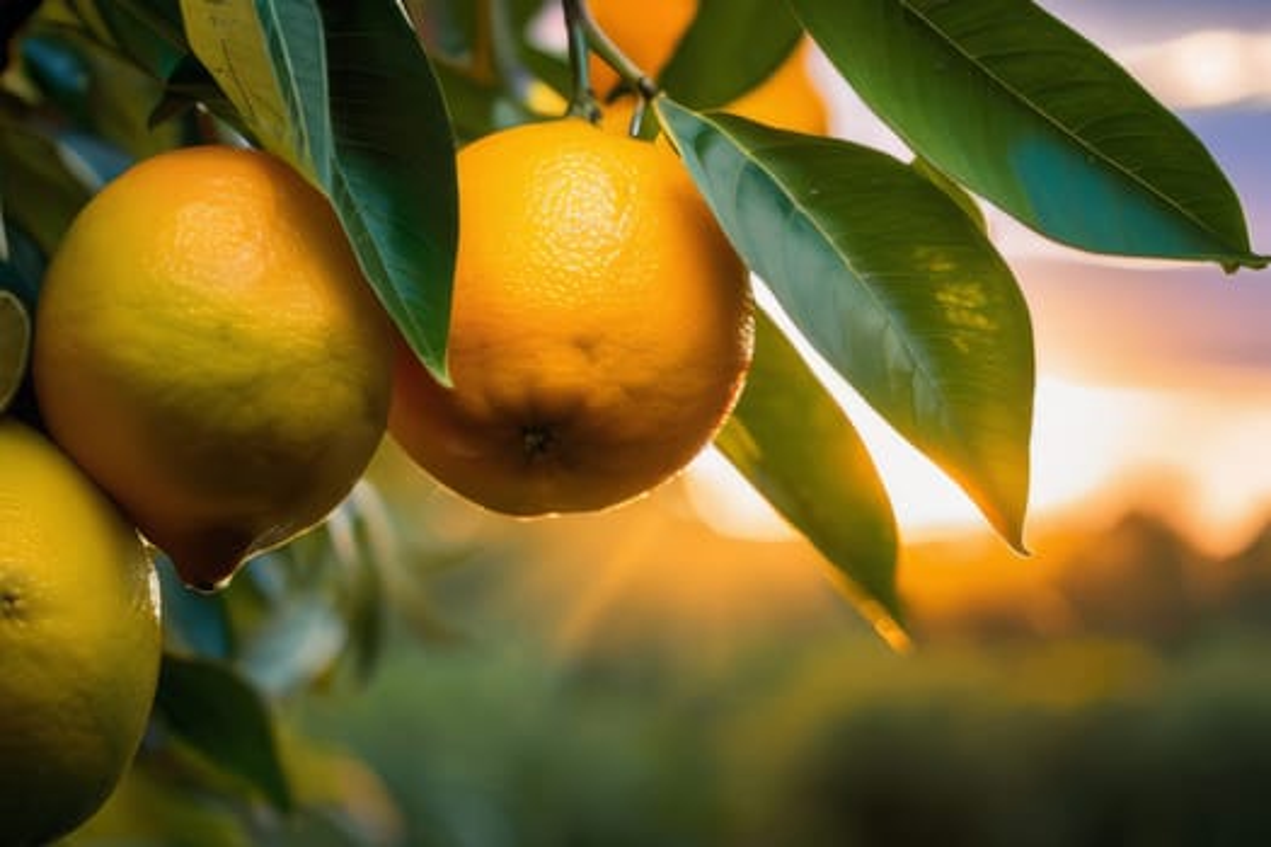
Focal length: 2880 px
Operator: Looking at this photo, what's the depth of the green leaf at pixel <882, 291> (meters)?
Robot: 0.600 m.
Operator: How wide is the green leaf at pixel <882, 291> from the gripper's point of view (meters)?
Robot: 0.041 m.
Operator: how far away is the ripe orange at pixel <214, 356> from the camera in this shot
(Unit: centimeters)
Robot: 55.8 cm.
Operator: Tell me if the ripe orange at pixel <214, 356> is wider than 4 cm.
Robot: Yes.
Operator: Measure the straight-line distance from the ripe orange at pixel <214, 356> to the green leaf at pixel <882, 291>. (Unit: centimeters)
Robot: 14.0 cm.
